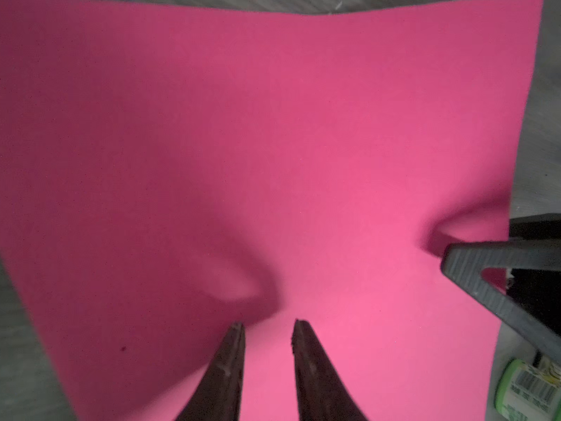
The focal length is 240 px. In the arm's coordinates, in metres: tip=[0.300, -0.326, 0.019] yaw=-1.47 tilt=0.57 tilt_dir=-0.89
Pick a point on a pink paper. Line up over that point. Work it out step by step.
Pink paper: pixel (215, 167)
Spot straight below the gripper: (260, 330)
Offset right in the image: about -0.017 m
Offset up in the image: about 0.064 m
Image right, in the arm's axes = (cos(yaw), sin(yaw)) = (cos(-1.47), sin(-1.47)) = (0.101, -0.995)
Image up, in the arm's axes = (-sin(yaw), cos(yaw)) = (0.995, 0.101)
Move = offset right * image right + offset up * image up = -0.017 * (0.101, -0.995) + 0.064 * (0.995, 0.101) = (0.062, 0.023) m
Target = tip + move = (0.300, -0.326) + (0.062, 0.023) = (0.362, -0.303) m
Distance to move = sqrt(0.062^2 + 0.023^2) = 0.066 m
Lined up to begin with (within 0.02 m)? 0.066 >= 0.02, so no
